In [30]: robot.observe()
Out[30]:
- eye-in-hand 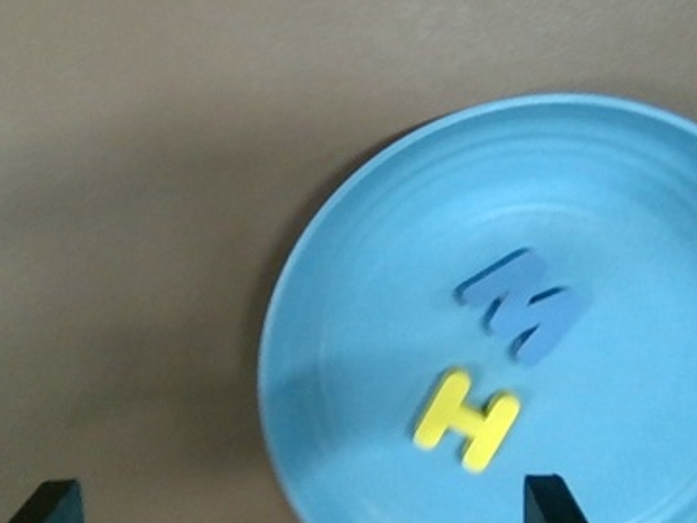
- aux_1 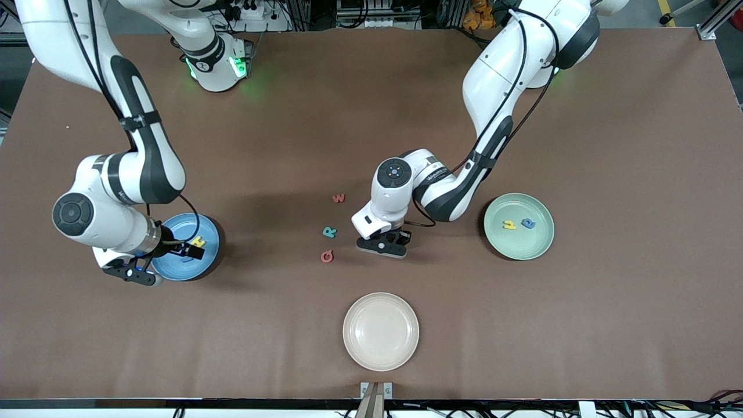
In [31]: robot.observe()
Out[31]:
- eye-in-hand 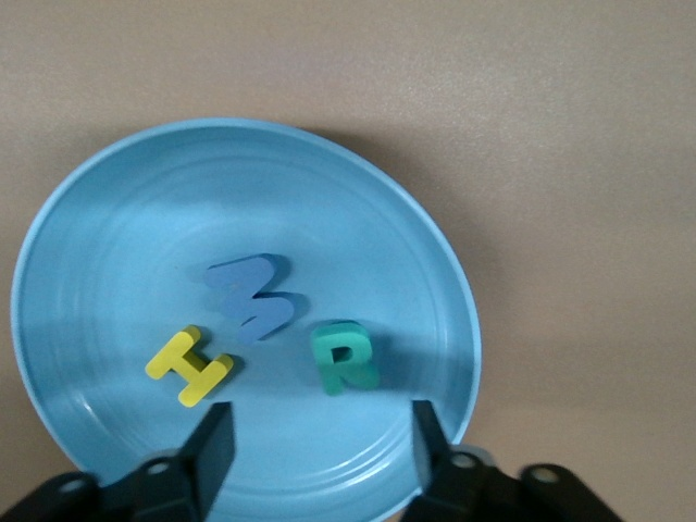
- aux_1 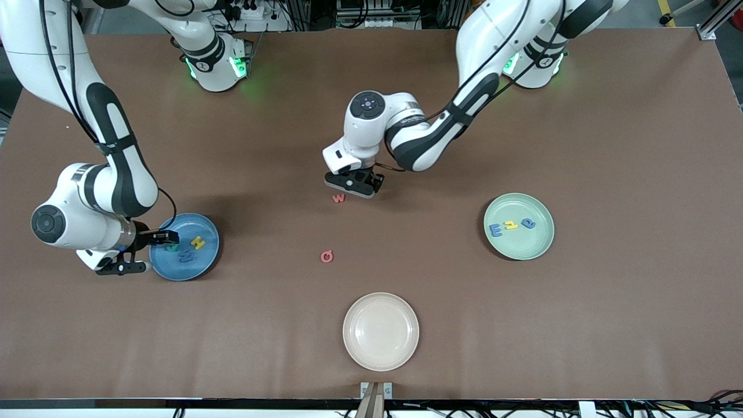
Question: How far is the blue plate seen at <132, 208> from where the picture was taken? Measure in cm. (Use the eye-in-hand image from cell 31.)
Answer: 17.6

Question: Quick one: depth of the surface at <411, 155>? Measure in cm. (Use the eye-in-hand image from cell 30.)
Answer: 24.6

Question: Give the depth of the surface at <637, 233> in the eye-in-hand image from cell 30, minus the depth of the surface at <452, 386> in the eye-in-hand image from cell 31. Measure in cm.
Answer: 8.4

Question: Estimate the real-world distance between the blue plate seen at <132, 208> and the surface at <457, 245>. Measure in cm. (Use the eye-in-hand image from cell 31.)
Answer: 13.9

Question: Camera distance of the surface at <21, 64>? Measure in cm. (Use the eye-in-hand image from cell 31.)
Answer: 17.2

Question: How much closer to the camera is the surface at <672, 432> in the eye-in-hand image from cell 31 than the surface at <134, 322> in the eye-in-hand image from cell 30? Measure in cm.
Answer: 8.1

